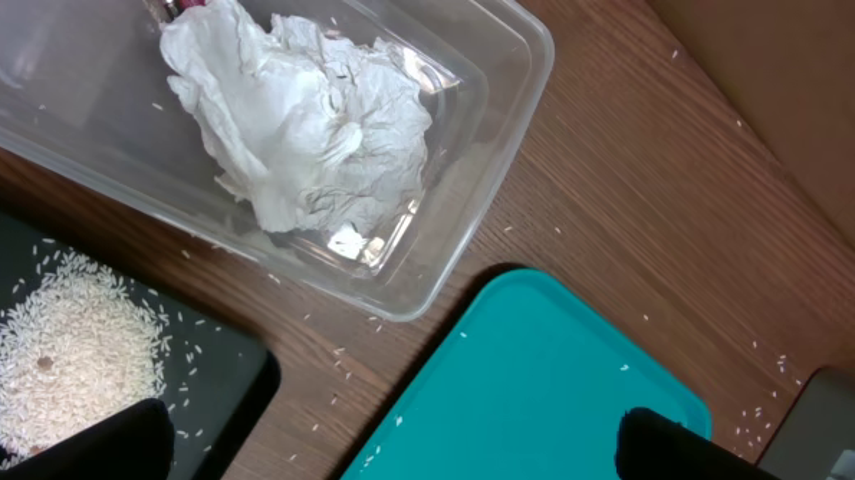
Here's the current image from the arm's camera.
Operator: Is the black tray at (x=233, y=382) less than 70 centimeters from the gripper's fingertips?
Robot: yes
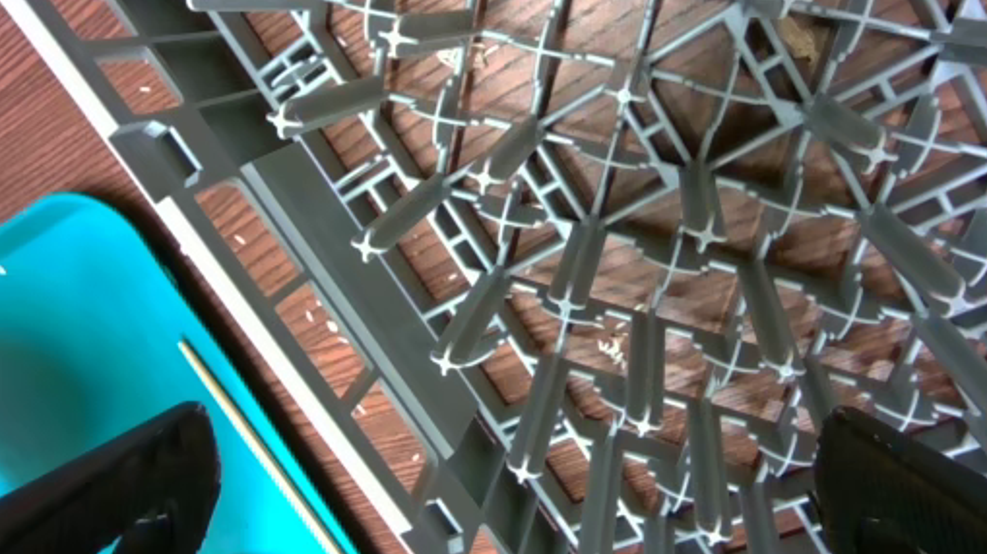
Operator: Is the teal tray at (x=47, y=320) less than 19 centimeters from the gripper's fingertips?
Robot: no
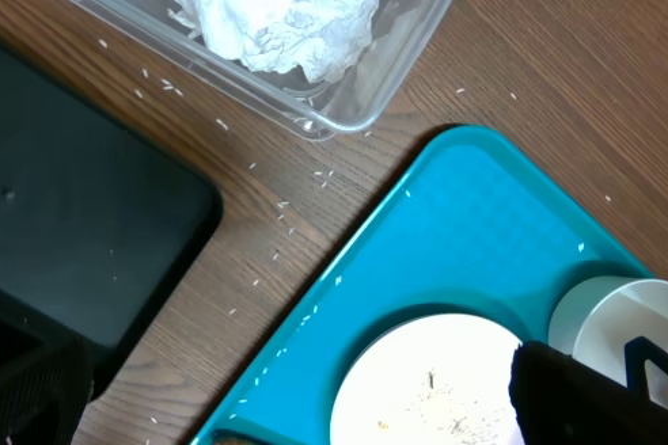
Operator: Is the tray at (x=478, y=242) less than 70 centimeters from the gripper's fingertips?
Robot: yes
